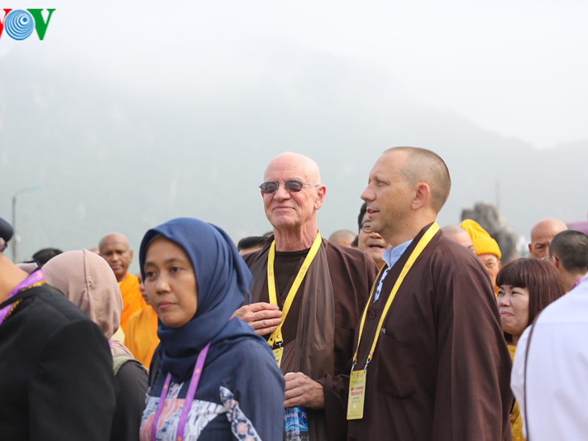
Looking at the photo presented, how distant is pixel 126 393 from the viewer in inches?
98.9

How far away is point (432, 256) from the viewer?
9.20 feet

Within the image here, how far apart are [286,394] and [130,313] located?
4384 mm

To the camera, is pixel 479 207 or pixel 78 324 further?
pixel 479 207

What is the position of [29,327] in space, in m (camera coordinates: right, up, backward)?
(-0.83, -0.34, -2.06)

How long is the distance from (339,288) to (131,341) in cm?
260

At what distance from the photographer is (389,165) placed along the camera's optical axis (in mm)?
3041

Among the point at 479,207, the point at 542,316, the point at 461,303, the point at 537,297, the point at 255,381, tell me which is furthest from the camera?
the point at 479,207

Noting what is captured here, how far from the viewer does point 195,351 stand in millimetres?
2256

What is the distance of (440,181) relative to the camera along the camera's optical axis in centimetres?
306

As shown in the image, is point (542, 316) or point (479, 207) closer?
point (542, 316)

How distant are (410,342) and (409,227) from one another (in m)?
0.57

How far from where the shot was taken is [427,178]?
9.91ft

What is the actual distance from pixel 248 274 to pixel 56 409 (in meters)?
0.79

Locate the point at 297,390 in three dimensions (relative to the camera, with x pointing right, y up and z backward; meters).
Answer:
(0.02, -0.81, -3.07)

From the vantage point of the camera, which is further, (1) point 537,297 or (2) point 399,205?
(1) point 537,297

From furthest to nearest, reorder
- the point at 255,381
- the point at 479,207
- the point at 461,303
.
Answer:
1. the point at 479,207
2. the point at 461,303
3. the point at 255,381

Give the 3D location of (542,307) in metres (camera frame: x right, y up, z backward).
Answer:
(1.41, -0.49, -3.64)

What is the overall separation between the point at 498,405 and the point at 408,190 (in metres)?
1.01

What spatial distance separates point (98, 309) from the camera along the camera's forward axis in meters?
2.67

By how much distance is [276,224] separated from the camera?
143 inches

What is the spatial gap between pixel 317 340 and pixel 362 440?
64 centimetres

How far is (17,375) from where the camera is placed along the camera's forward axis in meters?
2.02
